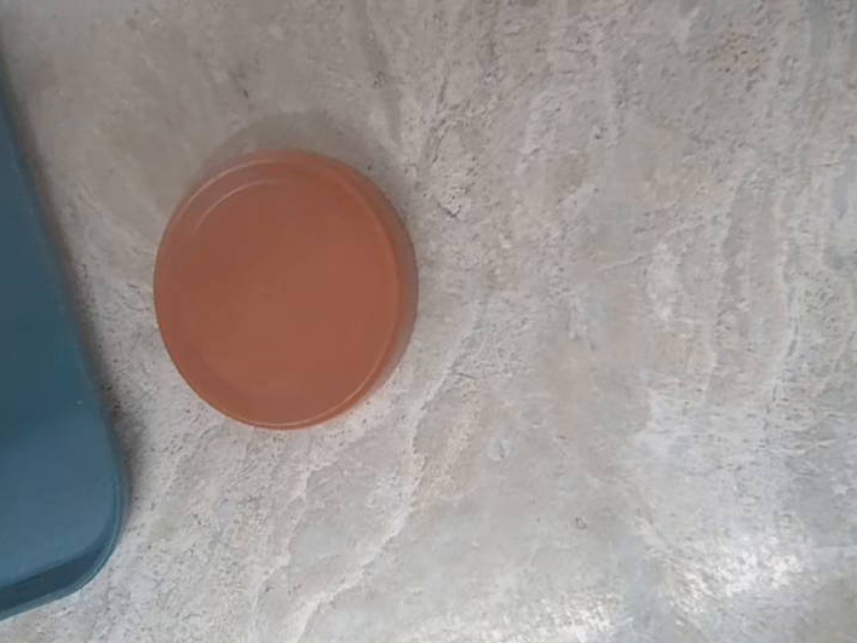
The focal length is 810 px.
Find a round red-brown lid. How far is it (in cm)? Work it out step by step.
Pixel: (286, 277)
Endpoints: (154, 290), (415, 290)
Apparent size = 415 - 154 = 261 px
Actual size ~ 8.5 cm
Distance = focal length * actual size / apparent size = 810 * 8.5 / 261 = 26.4 cm
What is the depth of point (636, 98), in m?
0.25
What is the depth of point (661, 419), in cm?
25.0
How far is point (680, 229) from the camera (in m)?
0.25
